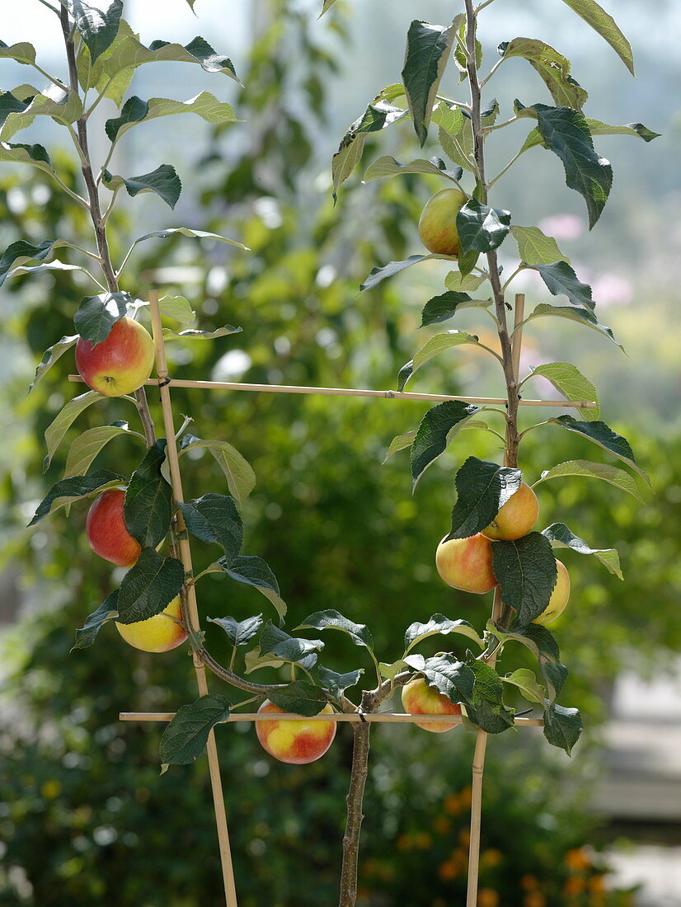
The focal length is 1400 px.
> closest to cam between the horizontal bamboo cane at (352,392) and the apple leaf at (425,69)?
The apple leaf
> How far apart, point to point, are the point at (496,557) and the apple leaf at (425,69)?
1.4 feet
> What's the depth to the green leaf at (168,109)?
4.3 feet
> Taking 2 feet as the threshold, is the apple at (295,736) beyond it from the camera?
Yep
> How far from the camera would you say the point at (172,575) is?
4.2 feet
> Give the depth of the point at (496,557) relative to the camera.
4.2 feet
> How far is the apple at (295,736) from the green leaf at (168,109)?
2.0 feet
> Range to the point at (136,359)?
4.2 feet
